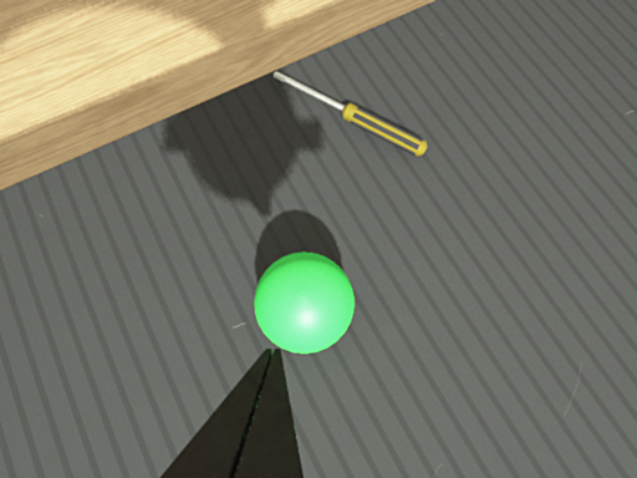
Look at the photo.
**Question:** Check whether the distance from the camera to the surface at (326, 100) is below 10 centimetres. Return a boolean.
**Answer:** False

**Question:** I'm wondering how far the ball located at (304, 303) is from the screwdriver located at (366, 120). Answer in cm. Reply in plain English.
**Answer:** The ball located at (304, 303) lies at a distance from the screwdriver located at (366, 120) of about 15.3 centimetres.

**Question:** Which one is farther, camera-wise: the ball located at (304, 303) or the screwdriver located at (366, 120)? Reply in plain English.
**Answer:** From the camera's viewpoint, the farther of the ball located at (304, 303) and the screwdriver located at (366, 120) is the screwdriver.

